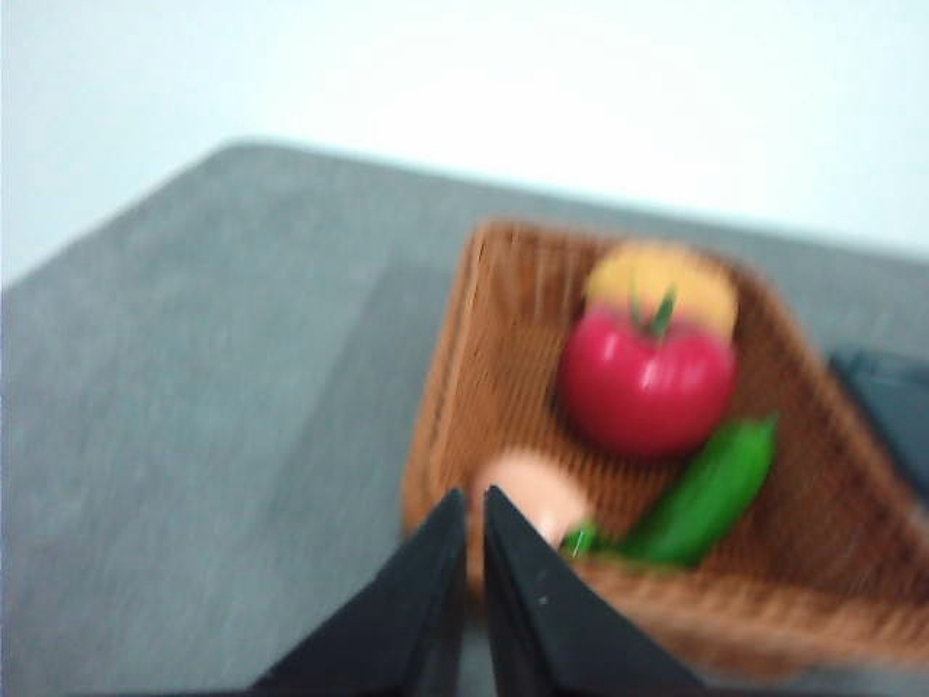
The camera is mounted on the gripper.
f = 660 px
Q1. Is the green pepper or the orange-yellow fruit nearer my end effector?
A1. the green pepper

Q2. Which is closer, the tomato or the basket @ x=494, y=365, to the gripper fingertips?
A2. the tomato

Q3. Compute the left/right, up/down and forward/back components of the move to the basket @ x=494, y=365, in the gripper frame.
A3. right by 1.0 cm / down by 7.3 cm / forward by 25.4 cm

